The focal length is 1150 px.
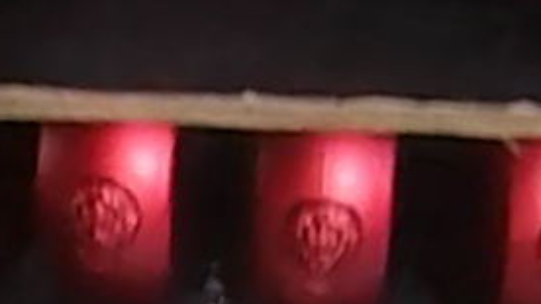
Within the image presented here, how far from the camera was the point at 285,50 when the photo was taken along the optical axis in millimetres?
422

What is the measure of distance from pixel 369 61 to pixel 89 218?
4.63 inches

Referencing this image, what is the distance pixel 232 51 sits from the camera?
1.398ft

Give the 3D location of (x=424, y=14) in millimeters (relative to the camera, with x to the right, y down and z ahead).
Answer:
(53, -47, 396)

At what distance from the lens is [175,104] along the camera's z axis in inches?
14.45

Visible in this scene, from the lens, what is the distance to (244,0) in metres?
0.402

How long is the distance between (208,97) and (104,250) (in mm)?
102

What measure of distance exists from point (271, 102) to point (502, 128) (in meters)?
0.074

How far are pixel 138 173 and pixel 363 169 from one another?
8.8 centimetres

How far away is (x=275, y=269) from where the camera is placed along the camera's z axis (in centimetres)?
44.0

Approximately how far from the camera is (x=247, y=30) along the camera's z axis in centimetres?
41.5

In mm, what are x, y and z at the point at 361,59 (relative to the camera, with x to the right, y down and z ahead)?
(33, -33, 419)

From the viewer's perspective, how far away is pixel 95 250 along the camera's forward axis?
0.437 m

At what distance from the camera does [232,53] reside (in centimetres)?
42.7

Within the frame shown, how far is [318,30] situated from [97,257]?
0.123 m

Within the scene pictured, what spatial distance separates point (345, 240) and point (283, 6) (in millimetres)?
87

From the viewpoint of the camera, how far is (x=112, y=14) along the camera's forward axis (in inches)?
16.51

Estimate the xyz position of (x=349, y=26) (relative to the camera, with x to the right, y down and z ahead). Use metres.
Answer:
(0.028, -0.044, 0.407)
